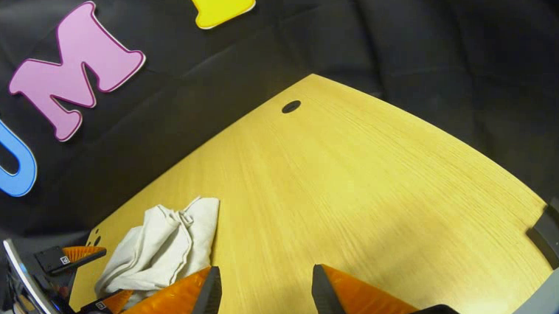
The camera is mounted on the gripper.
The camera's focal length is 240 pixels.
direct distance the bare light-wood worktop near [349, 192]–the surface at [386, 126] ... 15.4 centimetres
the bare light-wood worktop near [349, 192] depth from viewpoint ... 31.4 centimetres
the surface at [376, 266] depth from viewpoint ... 21.2 centimetres
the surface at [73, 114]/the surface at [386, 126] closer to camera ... The surface at [386, 126]
